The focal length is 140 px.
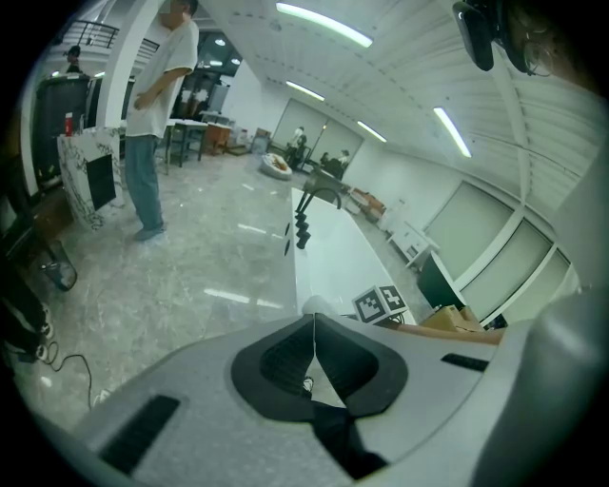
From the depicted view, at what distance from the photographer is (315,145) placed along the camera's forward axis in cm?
523.9

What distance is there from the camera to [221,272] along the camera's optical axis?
1.006 meters

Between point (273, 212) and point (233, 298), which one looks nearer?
point (233, 298)

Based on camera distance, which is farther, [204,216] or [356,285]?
[204,216]

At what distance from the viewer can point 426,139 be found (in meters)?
2.536

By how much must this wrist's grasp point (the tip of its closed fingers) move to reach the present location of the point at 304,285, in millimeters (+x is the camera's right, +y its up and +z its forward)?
(-22, -114, 449)

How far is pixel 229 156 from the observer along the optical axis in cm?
338.3

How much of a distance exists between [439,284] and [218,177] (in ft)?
14.238

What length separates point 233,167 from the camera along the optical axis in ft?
9.114

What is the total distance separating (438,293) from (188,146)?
5531mm

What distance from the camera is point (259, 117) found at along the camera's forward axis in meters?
4.336

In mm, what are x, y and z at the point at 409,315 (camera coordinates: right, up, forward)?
(598, -423, 698)

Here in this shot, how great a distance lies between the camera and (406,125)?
2605 mm

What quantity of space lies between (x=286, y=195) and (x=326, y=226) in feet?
4.889

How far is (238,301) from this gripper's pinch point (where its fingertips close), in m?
1.007

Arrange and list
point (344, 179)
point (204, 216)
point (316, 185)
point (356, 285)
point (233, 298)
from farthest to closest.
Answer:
1. point (344, 179)
2. point (316, 185)
3. point (204, 216)
4. point (356, 285)
5. point (233, 298)

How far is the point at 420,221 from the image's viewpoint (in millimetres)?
3348

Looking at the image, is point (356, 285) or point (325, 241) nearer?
point (356, 285)

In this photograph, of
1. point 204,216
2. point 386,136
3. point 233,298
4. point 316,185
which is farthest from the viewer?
point 386,136

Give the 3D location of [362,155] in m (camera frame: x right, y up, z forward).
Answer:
(2.243, 3.720, 5.275)

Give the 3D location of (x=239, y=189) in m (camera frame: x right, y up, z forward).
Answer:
(-1.120, 0.881, 2.119)

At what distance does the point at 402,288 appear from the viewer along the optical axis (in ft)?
6.914

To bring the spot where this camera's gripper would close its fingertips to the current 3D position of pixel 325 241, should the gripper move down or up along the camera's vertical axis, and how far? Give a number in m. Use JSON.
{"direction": "up", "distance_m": 0.088}

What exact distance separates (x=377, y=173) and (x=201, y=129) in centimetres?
592.3

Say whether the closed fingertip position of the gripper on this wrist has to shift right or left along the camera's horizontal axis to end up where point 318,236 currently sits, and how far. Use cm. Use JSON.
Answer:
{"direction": "right", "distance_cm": 10.9}

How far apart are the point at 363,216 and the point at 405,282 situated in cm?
272.8

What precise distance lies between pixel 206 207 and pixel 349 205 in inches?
146.18
